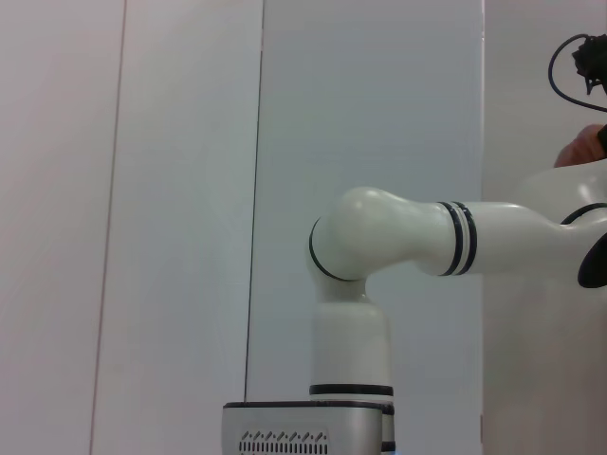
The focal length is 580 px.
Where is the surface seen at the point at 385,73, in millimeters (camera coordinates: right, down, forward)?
(149, -265, 978)

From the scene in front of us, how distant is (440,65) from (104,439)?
0.75 metres

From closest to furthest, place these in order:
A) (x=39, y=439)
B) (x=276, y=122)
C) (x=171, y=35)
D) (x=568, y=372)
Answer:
(x=39, y=439), (x=171, y=35), (x=276, y=122), (x=568, y=372)

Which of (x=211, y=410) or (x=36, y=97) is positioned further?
(x=211, y=410)

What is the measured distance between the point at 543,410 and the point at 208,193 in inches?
47.50

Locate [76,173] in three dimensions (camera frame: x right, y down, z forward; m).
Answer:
(-0.237, -0.060, 0.625)

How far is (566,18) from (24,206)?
1763mm

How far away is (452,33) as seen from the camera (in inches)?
37.99

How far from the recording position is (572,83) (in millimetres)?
1773

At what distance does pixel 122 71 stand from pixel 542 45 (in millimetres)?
1513

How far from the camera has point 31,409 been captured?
56.4cm

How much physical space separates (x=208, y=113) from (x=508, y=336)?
47.30 inches

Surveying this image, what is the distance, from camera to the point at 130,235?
0.70m

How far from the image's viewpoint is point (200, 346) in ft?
2.77

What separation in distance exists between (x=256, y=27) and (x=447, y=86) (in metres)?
0.34

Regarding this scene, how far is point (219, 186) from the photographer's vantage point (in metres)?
0.90

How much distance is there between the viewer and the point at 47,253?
587mm

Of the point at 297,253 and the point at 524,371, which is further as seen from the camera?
the point at 524,371

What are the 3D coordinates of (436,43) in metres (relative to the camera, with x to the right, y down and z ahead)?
(0.232, -0.311, 0.968)

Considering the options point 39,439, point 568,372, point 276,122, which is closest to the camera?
point 39,439

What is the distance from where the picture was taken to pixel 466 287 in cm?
90.1

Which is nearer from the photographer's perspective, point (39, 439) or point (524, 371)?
point (39, 439)

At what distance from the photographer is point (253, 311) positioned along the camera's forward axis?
98.5cm
